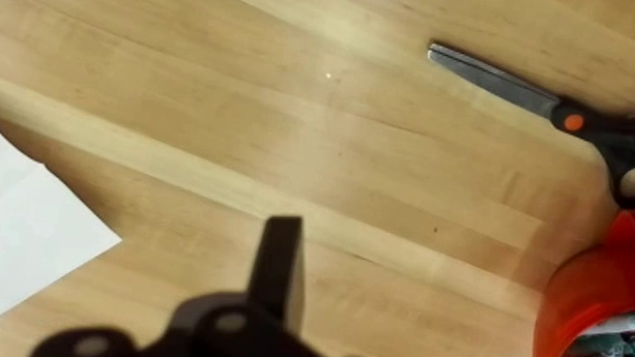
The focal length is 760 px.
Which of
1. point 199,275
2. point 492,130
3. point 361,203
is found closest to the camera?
point 492,130

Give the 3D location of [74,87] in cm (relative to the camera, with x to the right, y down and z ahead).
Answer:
(-14.1, -5.3, 45.4)

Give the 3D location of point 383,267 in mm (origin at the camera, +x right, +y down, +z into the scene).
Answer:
(46, 62, 525)

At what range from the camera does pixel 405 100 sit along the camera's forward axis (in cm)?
45.1

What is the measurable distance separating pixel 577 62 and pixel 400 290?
0.20 m

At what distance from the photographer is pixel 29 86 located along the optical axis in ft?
1.49

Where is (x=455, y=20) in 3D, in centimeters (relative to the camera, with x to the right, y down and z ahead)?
(7.8, -9.0, 42.2)

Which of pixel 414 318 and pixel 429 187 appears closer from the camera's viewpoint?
pixel 429 187

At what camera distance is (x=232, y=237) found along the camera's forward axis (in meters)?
0.51

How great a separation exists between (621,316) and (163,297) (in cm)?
30.6

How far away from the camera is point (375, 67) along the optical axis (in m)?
0.44

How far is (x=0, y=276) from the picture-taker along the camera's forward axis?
525 mm

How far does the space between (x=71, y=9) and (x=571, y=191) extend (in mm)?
322

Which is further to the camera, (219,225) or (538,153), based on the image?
(219,225)

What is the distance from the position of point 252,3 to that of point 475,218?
20.3cm

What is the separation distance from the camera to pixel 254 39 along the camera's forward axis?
1.422 ft

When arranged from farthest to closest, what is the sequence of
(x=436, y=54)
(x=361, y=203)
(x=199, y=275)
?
(x=199, y=275) > (x=361, y=203) > (x=436, y=54)

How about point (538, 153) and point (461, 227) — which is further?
point (461, 227)

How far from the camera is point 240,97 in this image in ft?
1.49

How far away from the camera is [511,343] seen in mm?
563

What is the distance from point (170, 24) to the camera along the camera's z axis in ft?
1.41

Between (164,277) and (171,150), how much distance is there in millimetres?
106

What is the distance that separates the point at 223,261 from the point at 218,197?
5.4 centimetres
